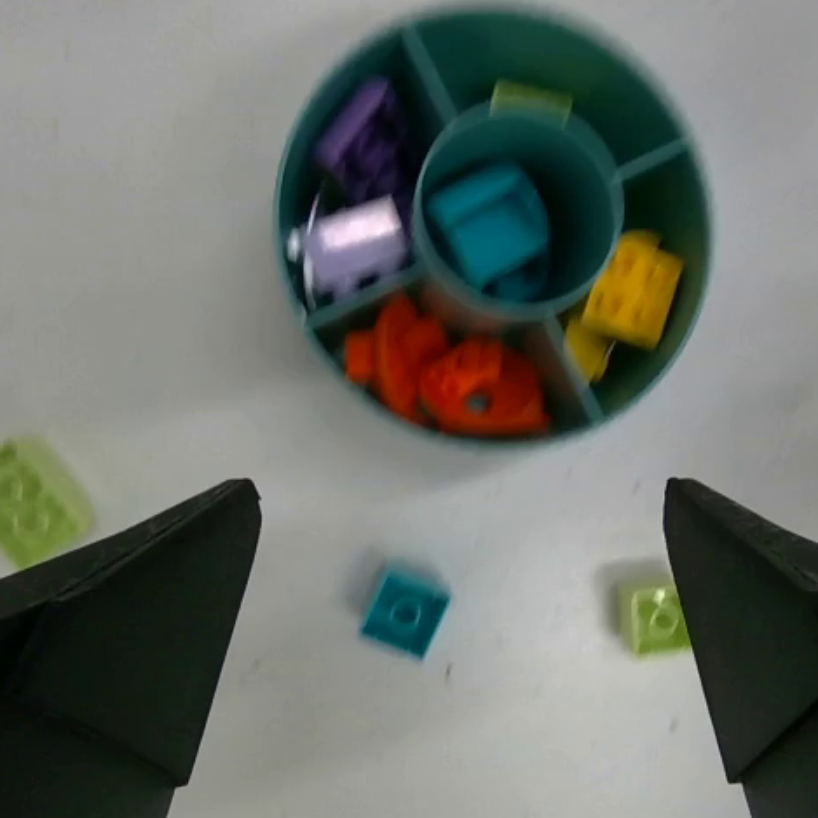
Q: With the camera held level facing south, which way from centre lies the lime green brick @ <18, 489>, west or east?
[a] east
[b] west
A: a
Q: Is pulling the purple lego @ <351, 245> to the left in the photo a way to move it away from the lime green brick @ <18, 489>?
[a] no
[b] yes
A: a
